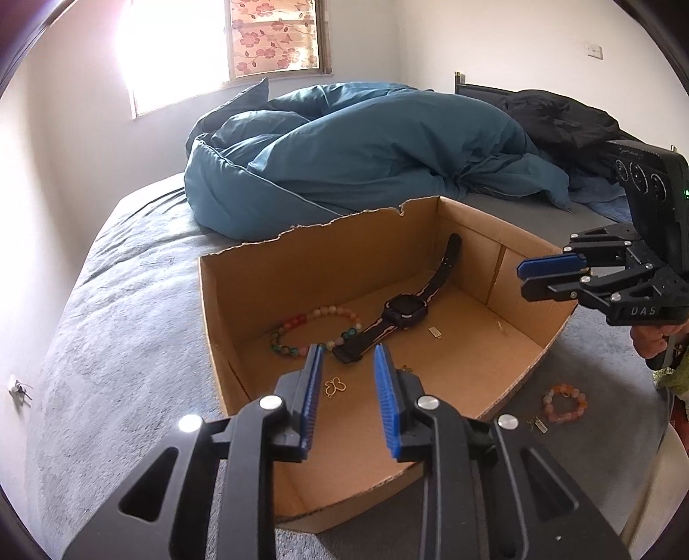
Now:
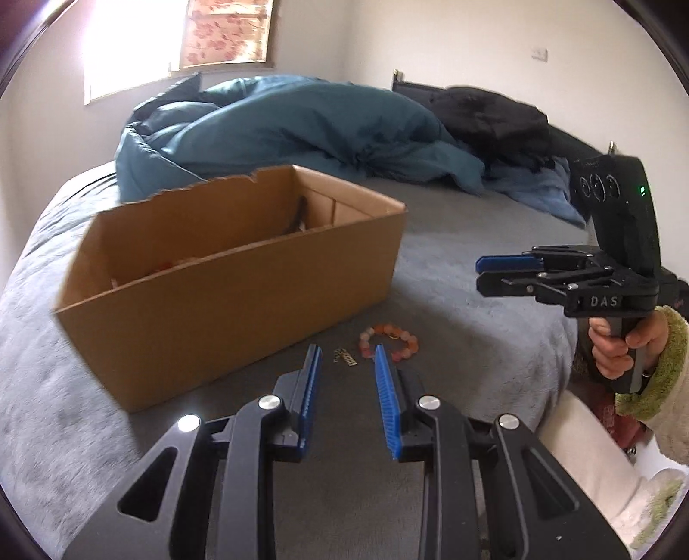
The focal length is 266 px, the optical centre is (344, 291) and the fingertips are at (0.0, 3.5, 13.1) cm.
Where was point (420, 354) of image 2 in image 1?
[589, 411]
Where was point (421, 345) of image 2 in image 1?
[588, 402]
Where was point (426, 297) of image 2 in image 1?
[578, 347]
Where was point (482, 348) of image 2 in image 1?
[627, 399]
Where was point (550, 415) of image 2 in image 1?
[655, 461]
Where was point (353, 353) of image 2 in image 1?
[542, 419]
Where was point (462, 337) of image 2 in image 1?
[613, 389]
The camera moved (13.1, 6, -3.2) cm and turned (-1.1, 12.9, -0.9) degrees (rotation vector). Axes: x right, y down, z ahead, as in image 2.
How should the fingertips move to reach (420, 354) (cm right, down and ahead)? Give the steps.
Same point in image 1: (589, 411)
Lens distortion: too large to triangulate
Estimated depth ~ 24.4 cm
Right of the camera ~ 7.3 cm
Down from the camera ~ 6.1 cm
From the fingertips = (right, down, depth) - fingertips = (7.3, 6.1, 24.4) - (0.0, 3.5, 13.1) = (7.3, 2.6, 11.3) cm
Would the fingertips close on that exact spot? no
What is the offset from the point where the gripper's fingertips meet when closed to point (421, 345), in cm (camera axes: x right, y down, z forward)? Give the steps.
Same point in image 1: (588, 402)
Lens distortion: too large to triangulate
Estimated depth ~ 25.5 cm
Right of the camera ~ 7.7 cm
Down from the camera ~ 5.4 cm
From the fingertips = (right, down, depth) - fingertips = (7.7, 5.4, 25.5) - (0.0, 3.5, 13.1) = (7.7, 1.9, 12.4) cm
Would the fingertips close on that exact spot? no
